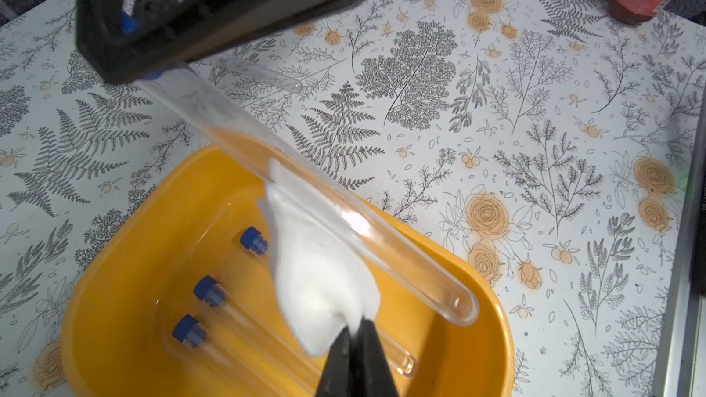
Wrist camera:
- sideways alignment to the yellow tray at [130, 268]: left by 0.145 m
